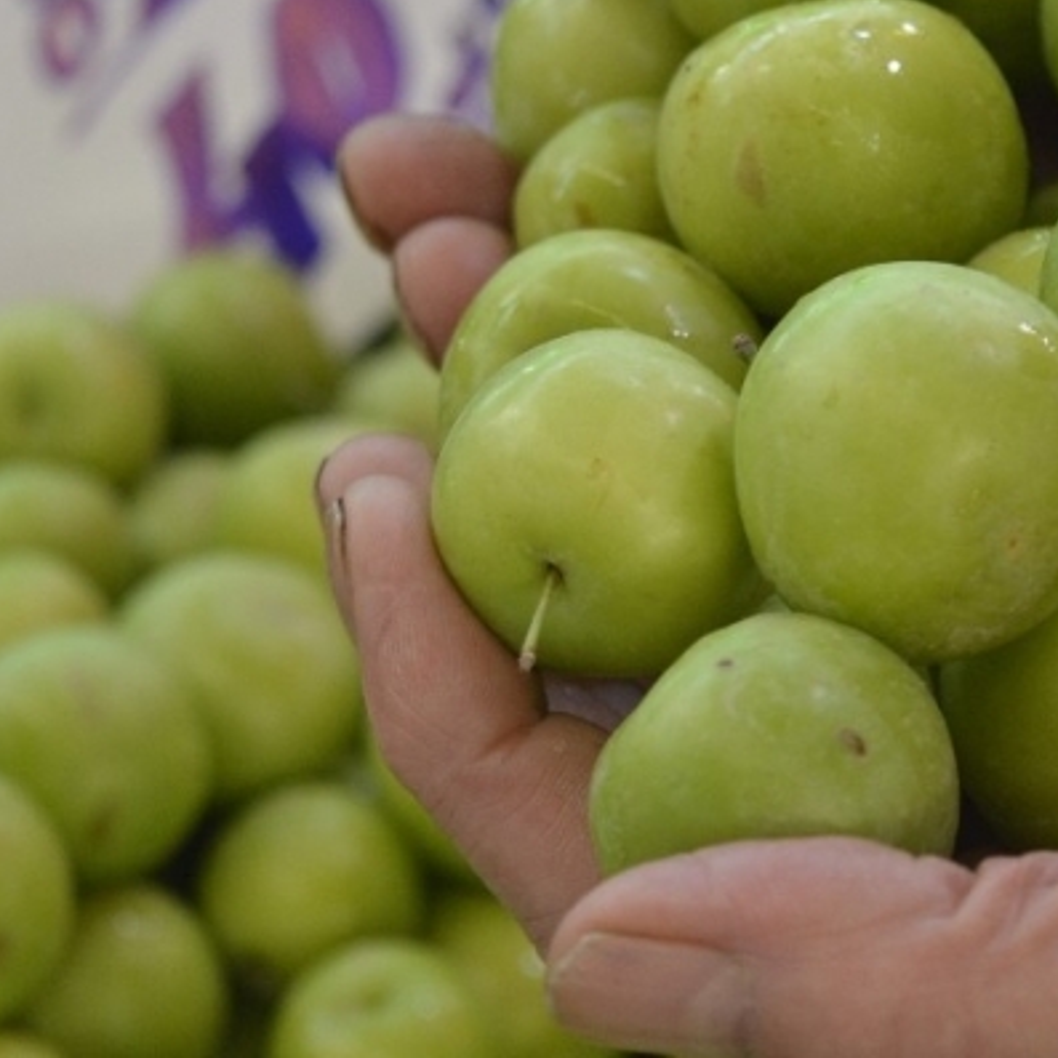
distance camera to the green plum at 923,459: 32.4 centimeters.
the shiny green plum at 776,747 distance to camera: 31.4 centimeters.
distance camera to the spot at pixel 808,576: 32.9 centimeters.
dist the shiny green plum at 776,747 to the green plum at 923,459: 3.1 centimeters.
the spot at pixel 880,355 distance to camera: 32.7 centimeters.
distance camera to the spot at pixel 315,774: 48.0 centimeters.
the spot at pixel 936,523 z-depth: 32.4 centimeters.
